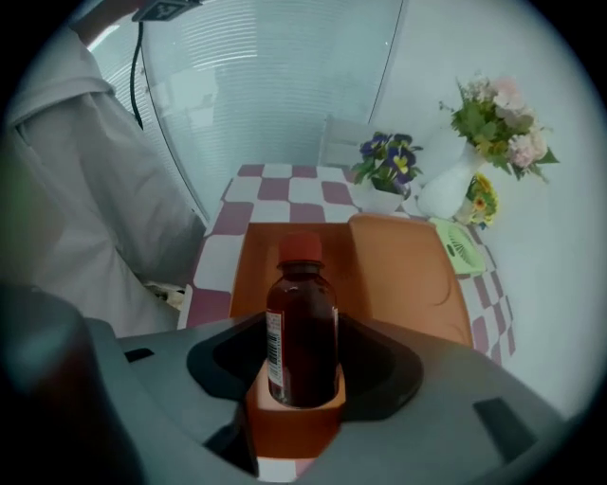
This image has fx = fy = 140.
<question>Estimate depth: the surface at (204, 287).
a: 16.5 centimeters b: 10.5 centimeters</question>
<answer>a</answer>
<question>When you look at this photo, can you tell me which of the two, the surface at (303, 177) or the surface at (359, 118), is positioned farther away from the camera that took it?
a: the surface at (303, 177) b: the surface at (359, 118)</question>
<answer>b</answer>
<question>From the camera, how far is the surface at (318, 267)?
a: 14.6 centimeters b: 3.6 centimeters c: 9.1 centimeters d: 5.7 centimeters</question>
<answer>c</answer>
